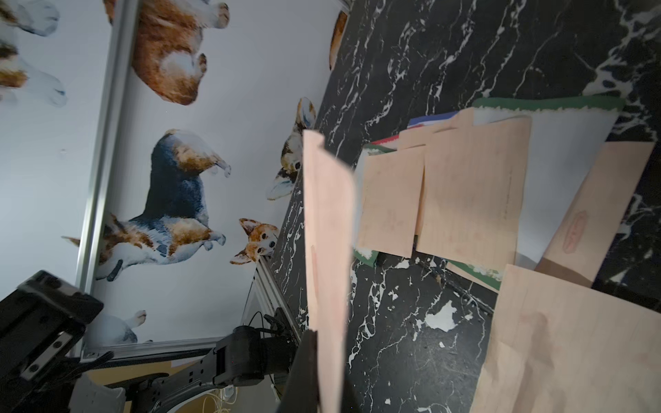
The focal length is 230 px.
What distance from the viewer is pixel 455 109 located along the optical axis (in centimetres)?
29.3

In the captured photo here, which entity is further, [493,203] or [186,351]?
[186,351]

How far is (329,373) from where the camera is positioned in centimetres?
6.8

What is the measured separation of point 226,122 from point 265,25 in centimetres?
23.1

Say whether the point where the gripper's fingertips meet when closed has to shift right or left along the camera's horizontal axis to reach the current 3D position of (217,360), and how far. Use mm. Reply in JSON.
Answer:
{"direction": "left", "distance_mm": 184}

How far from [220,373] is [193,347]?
422 millimetres

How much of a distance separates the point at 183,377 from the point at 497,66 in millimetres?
637

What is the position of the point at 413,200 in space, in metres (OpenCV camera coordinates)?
(0.124, -0.012, 0.308)

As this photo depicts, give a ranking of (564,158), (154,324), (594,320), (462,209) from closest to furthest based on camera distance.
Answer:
(594,320) → (564,158) → (462,209) → (154,324)

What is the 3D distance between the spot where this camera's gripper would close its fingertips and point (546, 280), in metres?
0.21

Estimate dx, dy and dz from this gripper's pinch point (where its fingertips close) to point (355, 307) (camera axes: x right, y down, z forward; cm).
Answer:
(5.6, 9.9, 28.1)

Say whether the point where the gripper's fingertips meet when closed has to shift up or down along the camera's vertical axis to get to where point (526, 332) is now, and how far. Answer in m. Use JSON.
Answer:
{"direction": "down", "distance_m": 0.048}

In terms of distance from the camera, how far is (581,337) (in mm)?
175

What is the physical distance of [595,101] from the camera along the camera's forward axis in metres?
0.19

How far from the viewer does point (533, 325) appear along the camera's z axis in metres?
0.20

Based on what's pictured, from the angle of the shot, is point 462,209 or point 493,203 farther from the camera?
point 462,209

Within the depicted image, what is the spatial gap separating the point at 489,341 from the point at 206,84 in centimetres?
65.4

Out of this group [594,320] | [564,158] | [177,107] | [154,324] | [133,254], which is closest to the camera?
[594,320]

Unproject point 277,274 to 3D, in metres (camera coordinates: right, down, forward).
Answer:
(-0.118, 0.169, 0.640)

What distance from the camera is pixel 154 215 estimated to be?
1.893 feet

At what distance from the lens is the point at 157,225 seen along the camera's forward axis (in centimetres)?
58.7

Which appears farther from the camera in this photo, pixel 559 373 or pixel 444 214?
pixel 444 214

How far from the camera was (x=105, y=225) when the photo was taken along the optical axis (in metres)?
0.54

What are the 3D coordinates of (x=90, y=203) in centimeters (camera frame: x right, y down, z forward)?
(-49.0, -1.3, 49.1)

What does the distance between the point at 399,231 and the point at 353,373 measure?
264 millimetres

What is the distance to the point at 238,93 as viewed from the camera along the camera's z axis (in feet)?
1.86

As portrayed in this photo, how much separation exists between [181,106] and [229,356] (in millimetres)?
502
